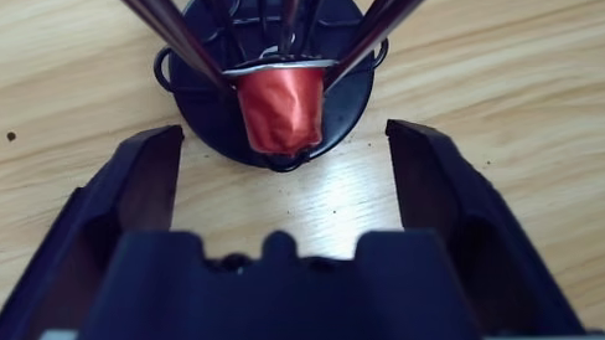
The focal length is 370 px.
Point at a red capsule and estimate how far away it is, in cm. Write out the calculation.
Position in the image: (283, 107)
Edges: (279, 62), (279, 155)
Size in the image = 155 - 62 = 93 px
Actual size ~ 2.7 cm
Depth = focal length * actual size / size in the image = 370 * 2.7 / 93 = 10.7 cm
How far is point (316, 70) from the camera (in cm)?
10.4
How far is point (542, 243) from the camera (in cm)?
20.8
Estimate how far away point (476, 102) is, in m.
0.206
